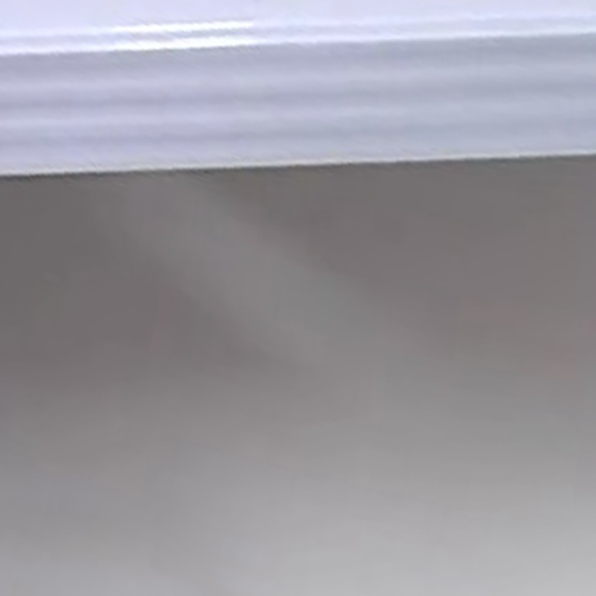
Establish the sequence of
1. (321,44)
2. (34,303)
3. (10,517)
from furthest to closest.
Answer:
(10,517) > (34,303) > (321,44)

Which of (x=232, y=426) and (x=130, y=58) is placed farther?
(x=232, y=426)

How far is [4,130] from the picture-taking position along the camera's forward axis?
0.457 meters

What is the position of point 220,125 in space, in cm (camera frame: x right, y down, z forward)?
(-2.8, -6.2, 46.0)

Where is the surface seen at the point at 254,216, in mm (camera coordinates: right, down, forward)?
(-34, -63, 998)

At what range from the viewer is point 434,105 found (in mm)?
457

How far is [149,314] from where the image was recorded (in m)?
1.078

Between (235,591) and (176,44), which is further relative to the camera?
(235,591)

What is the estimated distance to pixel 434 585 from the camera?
1213 mm

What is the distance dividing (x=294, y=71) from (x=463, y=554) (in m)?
0.835

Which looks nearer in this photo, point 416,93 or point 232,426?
point 416,93

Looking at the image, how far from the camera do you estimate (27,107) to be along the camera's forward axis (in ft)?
1.488

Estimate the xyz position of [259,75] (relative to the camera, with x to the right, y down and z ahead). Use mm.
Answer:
(-14, -79, 452)

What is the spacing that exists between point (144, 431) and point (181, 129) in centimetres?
72.6

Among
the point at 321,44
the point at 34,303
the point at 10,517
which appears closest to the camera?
the point at 321,44

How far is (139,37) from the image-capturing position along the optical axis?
44.6cm

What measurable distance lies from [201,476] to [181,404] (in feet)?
0.268

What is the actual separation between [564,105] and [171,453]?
0.771m

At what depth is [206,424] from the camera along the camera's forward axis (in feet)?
3.786

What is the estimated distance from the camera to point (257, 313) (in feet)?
3.496

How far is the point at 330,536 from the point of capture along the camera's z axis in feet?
3.966

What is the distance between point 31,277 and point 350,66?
66.0 centimetres

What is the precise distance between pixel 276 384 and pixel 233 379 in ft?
0.122
